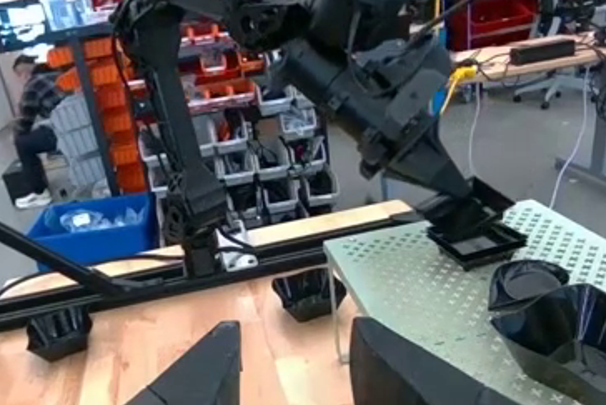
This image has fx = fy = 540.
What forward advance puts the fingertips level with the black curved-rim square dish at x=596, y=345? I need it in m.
Estimated 0.211 meters.
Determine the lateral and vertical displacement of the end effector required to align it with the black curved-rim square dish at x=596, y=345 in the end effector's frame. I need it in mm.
It's 226 millimeters to the right and 129 millimeters down in the gripper's frame.
